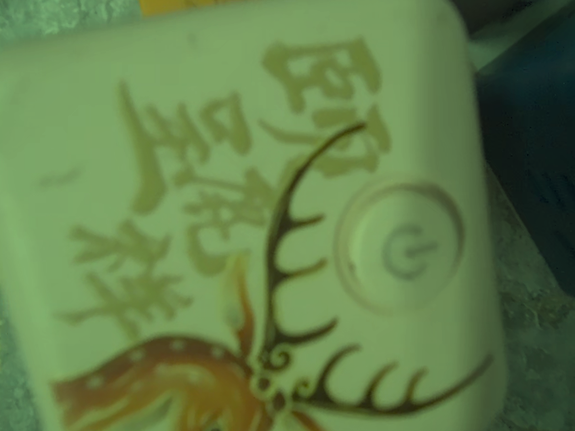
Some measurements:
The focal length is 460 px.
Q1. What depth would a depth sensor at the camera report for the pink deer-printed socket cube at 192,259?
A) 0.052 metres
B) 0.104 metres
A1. A

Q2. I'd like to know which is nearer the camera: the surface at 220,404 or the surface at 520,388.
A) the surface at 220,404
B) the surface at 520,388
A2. A

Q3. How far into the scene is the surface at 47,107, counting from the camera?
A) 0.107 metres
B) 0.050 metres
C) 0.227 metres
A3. B

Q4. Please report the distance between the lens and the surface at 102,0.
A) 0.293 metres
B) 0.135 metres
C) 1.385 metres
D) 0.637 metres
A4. B

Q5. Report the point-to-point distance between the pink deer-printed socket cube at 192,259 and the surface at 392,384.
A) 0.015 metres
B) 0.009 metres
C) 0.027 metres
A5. C

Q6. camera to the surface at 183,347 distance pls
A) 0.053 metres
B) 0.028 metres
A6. A

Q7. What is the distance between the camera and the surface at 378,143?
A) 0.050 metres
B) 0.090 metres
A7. A

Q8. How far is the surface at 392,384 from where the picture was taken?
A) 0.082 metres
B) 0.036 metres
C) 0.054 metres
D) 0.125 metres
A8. C

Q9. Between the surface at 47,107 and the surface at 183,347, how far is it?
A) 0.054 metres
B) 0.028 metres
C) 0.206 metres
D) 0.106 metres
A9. B

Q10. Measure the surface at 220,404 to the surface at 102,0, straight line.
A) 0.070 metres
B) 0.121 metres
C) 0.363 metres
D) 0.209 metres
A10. B

